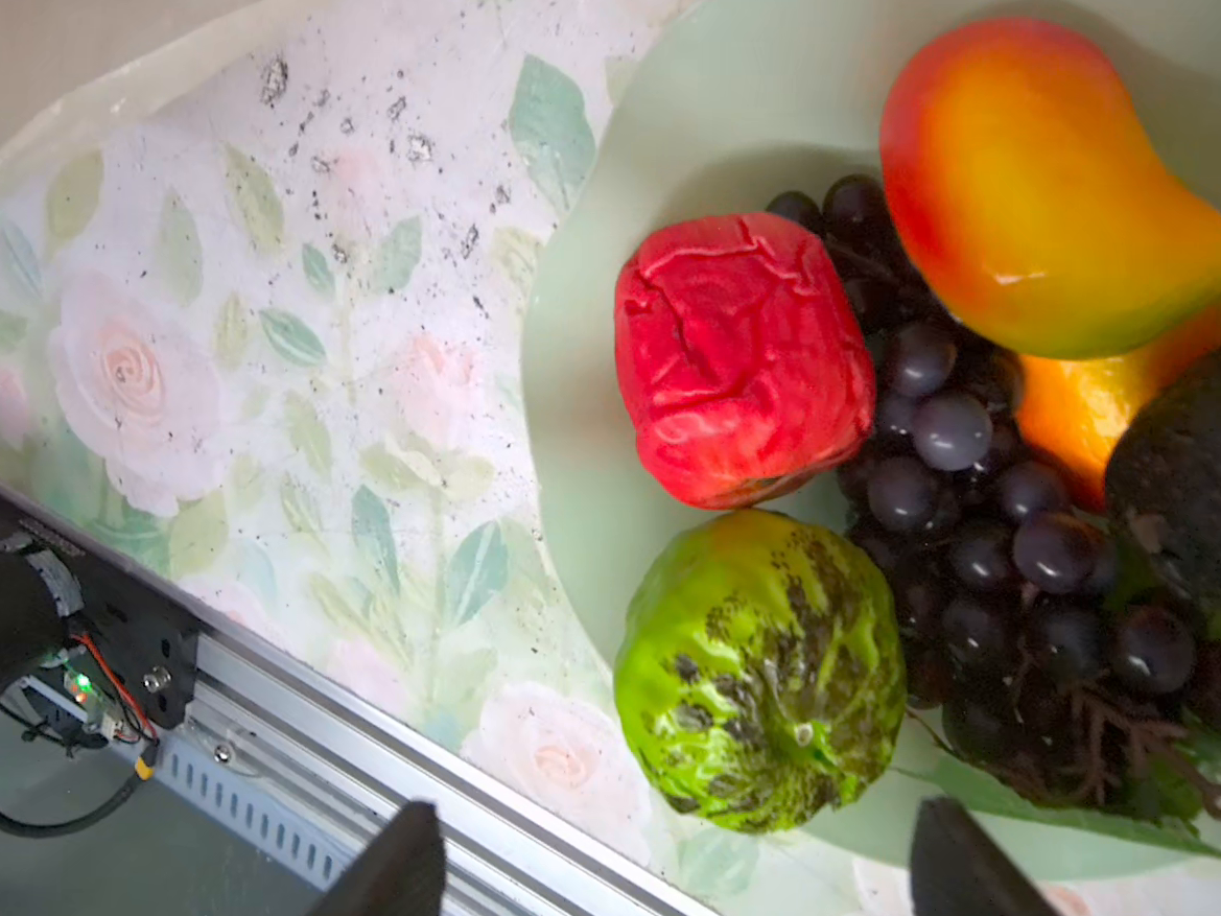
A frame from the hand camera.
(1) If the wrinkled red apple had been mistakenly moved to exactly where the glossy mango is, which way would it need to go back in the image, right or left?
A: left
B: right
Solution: A
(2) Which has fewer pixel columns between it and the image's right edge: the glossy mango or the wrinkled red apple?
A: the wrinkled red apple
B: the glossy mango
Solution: B
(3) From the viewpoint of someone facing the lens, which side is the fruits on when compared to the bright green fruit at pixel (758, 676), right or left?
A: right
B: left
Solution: B
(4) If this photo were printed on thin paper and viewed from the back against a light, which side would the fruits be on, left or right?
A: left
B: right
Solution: A
